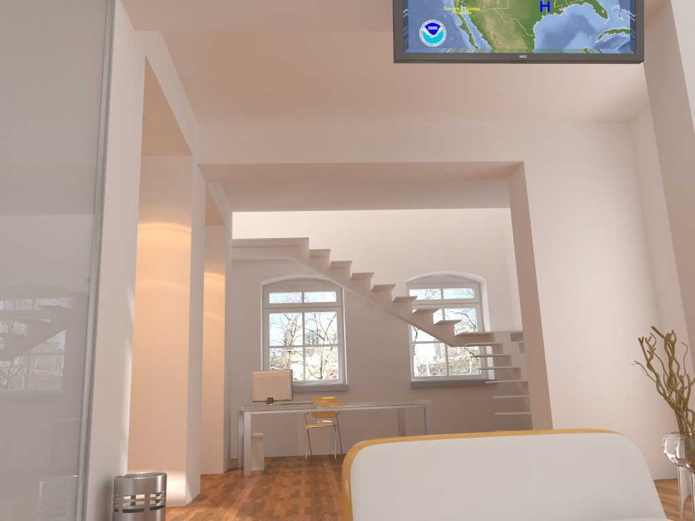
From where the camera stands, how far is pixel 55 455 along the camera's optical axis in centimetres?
241

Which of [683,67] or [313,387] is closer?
[683,67]

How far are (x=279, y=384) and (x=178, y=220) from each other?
2.77m

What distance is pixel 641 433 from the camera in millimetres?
5359

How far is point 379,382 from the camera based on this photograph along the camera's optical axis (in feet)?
30.2

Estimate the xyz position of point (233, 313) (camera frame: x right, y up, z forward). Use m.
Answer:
(-1.76, -0.81, 9.31)

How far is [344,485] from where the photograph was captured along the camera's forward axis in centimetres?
174

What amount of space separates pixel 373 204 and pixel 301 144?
2680 millimetres

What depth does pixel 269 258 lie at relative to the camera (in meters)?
9.00

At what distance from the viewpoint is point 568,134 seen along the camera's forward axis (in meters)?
5.98

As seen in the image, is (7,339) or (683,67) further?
(683,67)

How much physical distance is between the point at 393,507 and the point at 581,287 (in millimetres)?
4511

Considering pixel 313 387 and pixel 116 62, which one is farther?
pixel 313 387

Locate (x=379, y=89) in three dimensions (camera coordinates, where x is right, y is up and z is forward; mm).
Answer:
(280, 1483, 5228)

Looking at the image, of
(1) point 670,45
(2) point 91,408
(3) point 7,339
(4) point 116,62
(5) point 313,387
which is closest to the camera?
(3) point 7,339

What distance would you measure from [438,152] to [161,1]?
3.17 metres

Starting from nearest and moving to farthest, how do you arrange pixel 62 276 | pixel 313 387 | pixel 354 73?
pixel 62 276 → pixel 354 73 → pixel 313 387

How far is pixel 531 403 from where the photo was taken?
5828mm

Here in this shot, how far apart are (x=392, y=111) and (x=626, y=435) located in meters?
3.60

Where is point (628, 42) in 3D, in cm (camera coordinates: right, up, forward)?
(155, 120, 332)

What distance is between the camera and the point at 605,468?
178 cm

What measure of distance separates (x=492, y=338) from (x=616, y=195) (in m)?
3.18

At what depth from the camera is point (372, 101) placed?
543 cm
